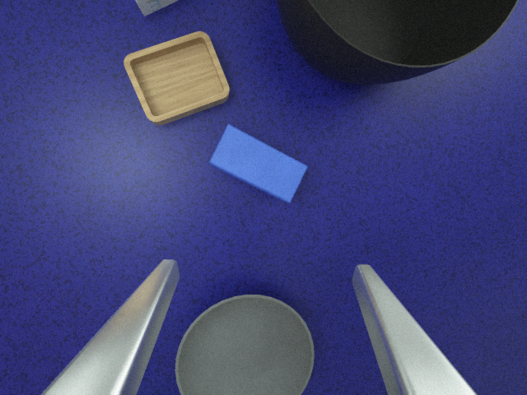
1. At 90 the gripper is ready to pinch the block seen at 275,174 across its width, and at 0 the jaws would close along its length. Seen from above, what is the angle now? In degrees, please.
25
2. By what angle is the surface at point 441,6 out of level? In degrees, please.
71
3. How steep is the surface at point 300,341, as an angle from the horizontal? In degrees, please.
51
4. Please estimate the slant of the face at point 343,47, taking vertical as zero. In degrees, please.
1
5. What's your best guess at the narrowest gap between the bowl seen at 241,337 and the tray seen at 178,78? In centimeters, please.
19.4
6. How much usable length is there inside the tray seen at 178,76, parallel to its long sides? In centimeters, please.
7.8
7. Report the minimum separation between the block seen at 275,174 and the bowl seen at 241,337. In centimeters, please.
10.2
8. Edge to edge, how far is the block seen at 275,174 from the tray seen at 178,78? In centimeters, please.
3.1
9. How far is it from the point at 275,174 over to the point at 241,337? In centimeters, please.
19.8
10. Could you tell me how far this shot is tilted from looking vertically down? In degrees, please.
10
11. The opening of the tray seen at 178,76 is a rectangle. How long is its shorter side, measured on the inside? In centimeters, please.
5.8
